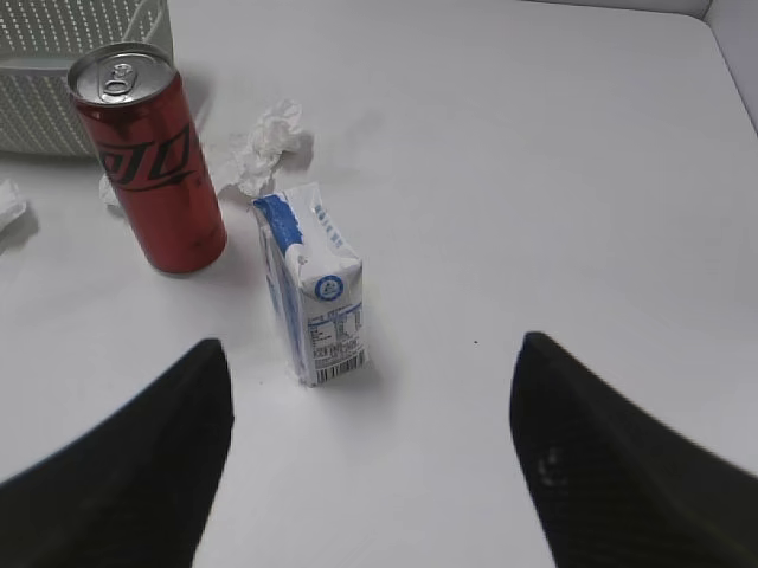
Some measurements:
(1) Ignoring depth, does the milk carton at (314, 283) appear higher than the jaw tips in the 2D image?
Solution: yes
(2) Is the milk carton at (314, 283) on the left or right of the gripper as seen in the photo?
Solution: left
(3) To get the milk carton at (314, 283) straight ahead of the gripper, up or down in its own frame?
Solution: down
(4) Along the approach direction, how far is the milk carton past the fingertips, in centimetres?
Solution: 14.5
